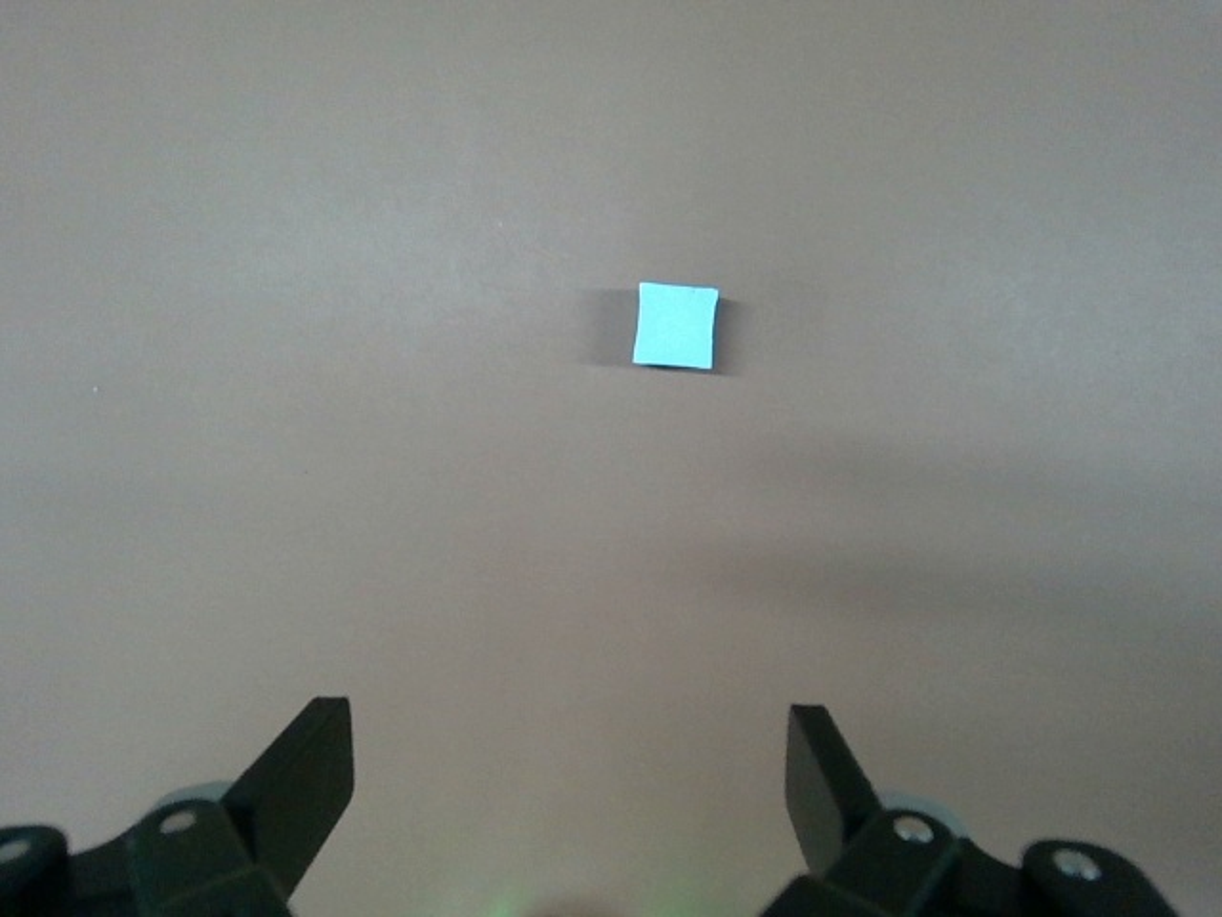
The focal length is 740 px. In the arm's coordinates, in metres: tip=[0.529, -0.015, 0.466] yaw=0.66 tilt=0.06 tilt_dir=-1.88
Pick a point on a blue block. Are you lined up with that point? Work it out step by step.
Blue block: pixel (676, 316)
Where the gripper would land: (633, 472)
Gap right in the image ≈ 0.036 m
Gap up in the image ≈ 0.125 m
Image right, in the arm's axes = (cos(yaw), sin(yaw)) = (cos(0.66), sin(0.66)) = (0.790, 0.613)
Image up, in the arm's axes = (-sin(yaw), cos(yaw)) = (-0.613, 0.790)
Move = gap right × image right + gap up × image up = 0.036 × (0.790, 0.613) + 0.125 × (-0.613, 0.790) = (-0.048, 0.121) m
Target = tip + move = (0.529, -0.015) + (-0.048, 0.121) = (0.481, 0.106) m
Distance to move = √((-0.048)² + 0.121²) = 0.130 m
Lined up (within 0.02 m)? 0.130 ≥ 0.02, so no
